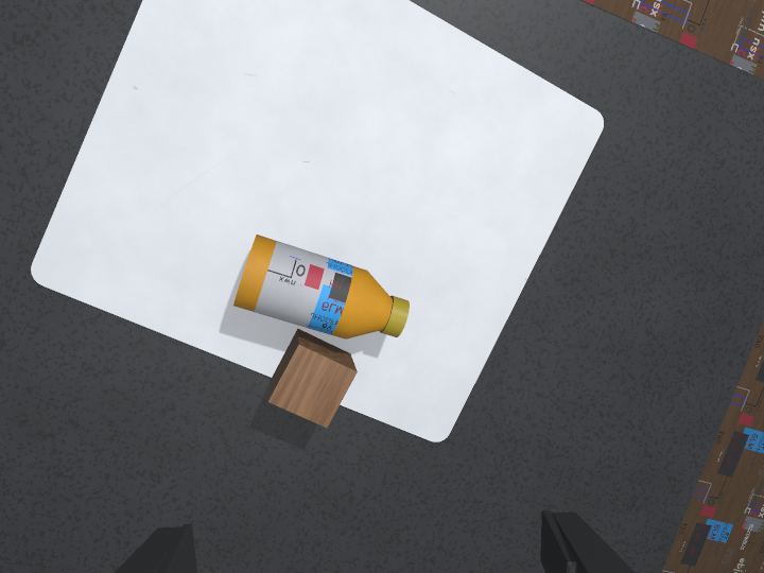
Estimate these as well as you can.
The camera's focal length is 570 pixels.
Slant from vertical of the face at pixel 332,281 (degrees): 58 degrees
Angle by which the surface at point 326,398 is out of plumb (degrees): 90 degrees
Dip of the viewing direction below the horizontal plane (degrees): 77 degrees
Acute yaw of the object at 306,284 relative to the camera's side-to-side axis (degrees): 19 degrees
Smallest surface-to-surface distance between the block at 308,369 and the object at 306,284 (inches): 0.4 inches
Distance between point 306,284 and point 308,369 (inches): 2.5 inches
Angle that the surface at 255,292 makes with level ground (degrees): 19 degrees
